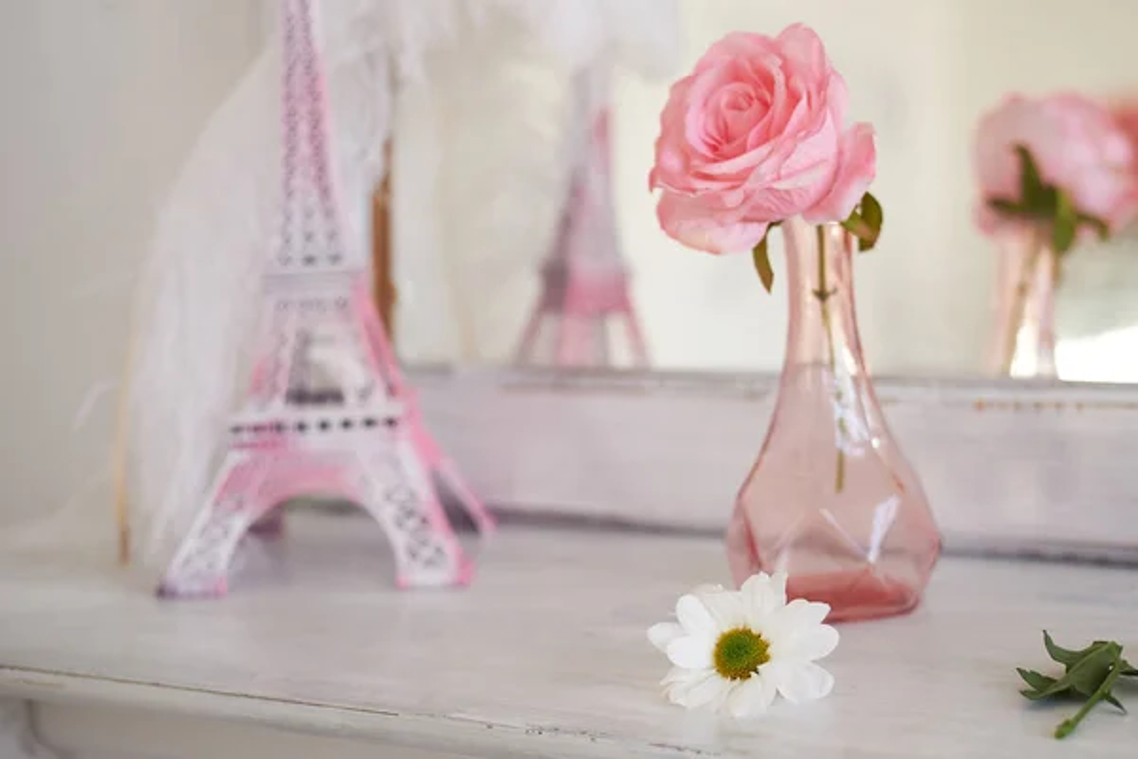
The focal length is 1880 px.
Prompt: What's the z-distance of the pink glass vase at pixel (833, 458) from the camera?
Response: About 63.2 cm

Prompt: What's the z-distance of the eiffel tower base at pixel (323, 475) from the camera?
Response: About 72.6 cm

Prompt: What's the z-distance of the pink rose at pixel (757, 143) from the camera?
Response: About 58.1 cm

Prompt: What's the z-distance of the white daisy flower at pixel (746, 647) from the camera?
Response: About 54.3 cm

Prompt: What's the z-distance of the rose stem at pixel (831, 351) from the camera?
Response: About 63.4 cm

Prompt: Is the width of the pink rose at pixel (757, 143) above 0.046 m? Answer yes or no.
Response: Yes

